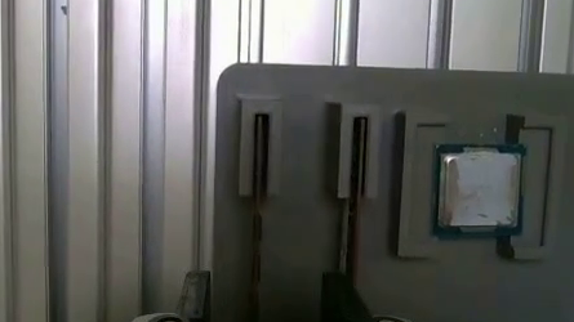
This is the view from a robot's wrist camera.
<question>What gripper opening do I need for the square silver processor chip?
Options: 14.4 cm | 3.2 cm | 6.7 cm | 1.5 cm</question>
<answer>3.2 cm</answer>
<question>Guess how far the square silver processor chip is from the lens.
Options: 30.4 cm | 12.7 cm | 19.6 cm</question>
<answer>19.6 cm</answer>
